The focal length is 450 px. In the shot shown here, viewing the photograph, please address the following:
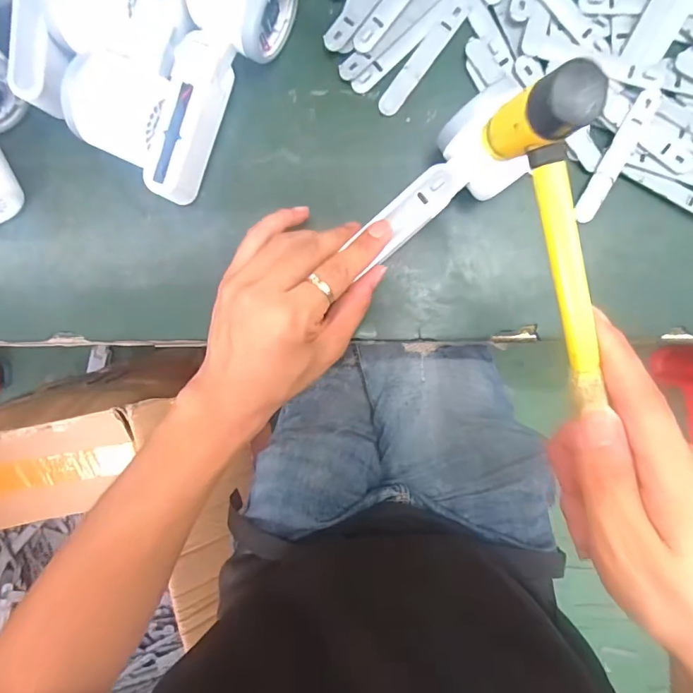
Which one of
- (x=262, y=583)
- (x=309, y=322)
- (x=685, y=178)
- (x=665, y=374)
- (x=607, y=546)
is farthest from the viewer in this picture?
(x=665, y=374)

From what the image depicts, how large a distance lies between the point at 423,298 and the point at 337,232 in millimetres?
84

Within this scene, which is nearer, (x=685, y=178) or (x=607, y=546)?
(x=607, y=546)

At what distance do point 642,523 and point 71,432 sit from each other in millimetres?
596

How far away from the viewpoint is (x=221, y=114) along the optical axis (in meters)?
0.32

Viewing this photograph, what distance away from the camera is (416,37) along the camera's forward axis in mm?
320

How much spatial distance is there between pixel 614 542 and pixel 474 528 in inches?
10.22

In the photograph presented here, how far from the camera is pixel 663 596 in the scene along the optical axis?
193 mm

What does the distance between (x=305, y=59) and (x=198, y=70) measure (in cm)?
8.1

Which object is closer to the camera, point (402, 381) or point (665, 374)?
point (402, 381)

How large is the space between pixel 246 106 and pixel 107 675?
388 mm

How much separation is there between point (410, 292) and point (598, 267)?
0.461 ft

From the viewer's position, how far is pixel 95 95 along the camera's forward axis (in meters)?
0.29

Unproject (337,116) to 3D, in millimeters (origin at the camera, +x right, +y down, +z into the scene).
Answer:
(-6, -170, 330)

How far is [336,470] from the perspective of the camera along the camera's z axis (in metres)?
0.45

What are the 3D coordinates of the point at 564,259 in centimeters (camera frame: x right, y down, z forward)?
(9.8, -3.9, 20.3)

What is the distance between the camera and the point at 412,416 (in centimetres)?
44.7

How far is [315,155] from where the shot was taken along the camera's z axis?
33.3cm

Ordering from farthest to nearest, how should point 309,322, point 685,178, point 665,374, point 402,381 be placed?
point 665,374, point 402,381, point 685,178, point 309,322

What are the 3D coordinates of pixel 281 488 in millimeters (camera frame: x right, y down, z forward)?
(-65, 143, 451)

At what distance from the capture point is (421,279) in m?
0.33

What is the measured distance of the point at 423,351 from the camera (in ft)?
1.42

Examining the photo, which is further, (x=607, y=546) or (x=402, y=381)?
(x=402, y=381)
